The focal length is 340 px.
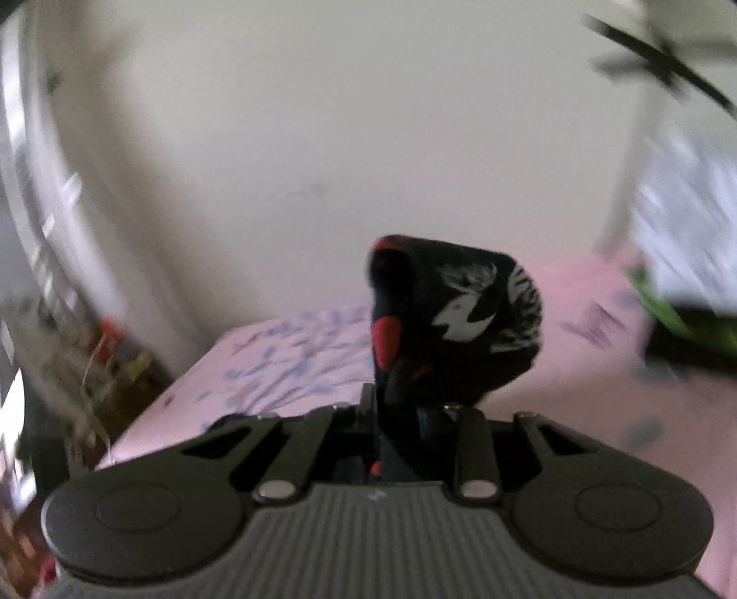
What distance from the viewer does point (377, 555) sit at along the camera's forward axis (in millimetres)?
42

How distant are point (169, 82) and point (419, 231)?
22.70 inches

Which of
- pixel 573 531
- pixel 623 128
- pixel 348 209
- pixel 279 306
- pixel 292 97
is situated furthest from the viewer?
pixel 279 306

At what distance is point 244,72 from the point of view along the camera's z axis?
430 millimetres

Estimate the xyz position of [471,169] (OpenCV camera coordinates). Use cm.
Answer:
(13.6, -20.6, 43.5)

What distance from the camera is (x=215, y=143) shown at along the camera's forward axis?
21.06 inches

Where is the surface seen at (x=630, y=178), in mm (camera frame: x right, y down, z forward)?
(351, -190, 346)

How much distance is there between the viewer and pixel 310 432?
0.081 m

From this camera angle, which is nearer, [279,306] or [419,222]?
[419,222]

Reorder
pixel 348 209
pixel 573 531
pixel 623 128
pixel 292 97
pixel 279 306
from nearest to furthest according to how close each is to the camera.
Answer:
pixel 573 531 → pixel 623 128 → pixel 292 97 → pixel 348 209 → pixel 279 306

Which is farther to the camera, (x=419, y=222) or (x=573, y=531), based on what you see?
(x=419, y=222)

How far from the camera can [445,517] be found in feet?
0.164

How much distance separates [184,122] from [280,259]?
353mm

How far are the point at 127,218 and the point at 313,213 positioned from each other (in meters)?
0.526

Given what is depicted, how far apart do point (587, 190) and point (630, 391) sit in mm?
277

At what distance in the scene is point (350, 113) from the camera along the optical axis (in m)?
0.439

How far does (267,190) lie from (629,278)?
60.5 cm

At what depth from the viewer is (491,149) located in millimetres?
407

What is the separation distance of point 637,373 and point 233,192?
700 mm

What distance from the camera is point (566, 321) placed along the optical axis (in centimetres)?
40.6

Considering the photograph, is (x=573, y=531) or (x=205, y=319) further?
(x=205, y=319)

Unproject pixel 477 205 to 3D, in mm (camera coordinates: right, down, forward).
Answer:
(151, -163, 467)

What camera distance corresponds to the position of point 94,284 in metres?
0.794
